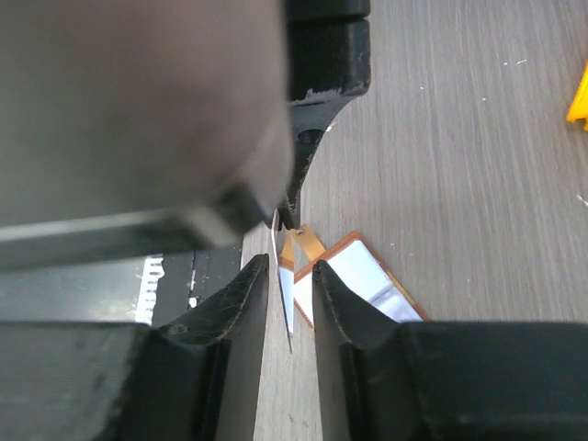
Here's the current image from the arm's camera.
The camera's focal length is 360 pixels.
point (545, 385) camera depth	3 centimeters.
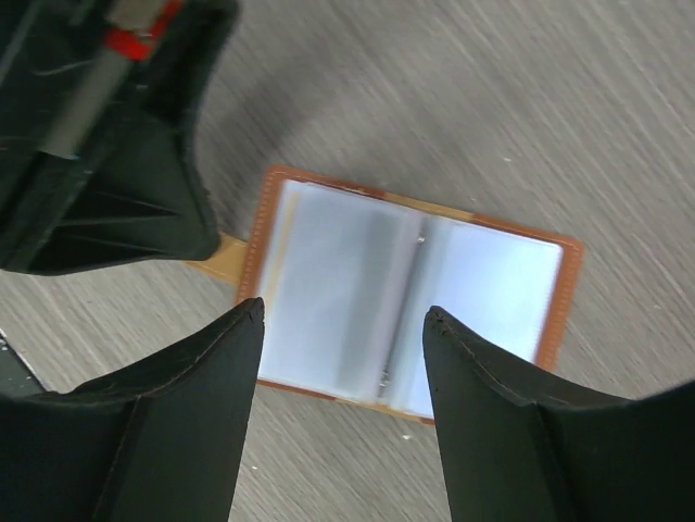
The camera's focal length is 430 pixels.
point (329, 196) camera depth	20 centimeters.
